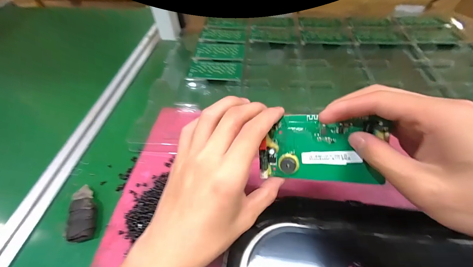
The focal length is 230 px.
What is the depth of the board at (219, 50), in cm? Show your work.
Edges: (195, 50), (244, 53)
Real size ≈ 11.0 cm
Size in pixels = √((244 − 195)² + (53 − 50)²) = 49 px
Depth = focal length × real size ÷ size in pixels = 230 × 11.0 ÷ 49 = 51.6 cm
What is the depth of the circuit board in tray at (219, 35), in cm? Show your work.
Edges: (200, 34), (245, 37)
Real size ≈ 11.0 cm
Size in pixels = √((245 − 200)² + (37 − 34)²) = 45 px
Depth = focal length × real size ÷ size in pixels = 230 × 11.0 ÷ 45 = 56.2 cm
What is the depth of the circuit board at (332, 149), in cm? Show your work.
Edges: (267, 135), (388, 141)
Real size ≈ 10.6 cm
Size in pixels = √((388 − 267)² + (141 − 135)²) = 121 px
Depth = focal length × real size ÷ size in pixels = 230 × 10.6 ÷ 121 = 20.1 cm
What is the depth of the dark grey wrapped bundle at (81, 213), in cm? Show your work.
Edges: (88, 185), (78, 242)
Real size ≈ 7.4 cm
Size in pixels = √((88 − 78)² + (242 − 185)²) = 58 px
Depth = focal length × real size ÷ size in pixels = 230 × 7.4 ÷ 58 = 29.3 cm
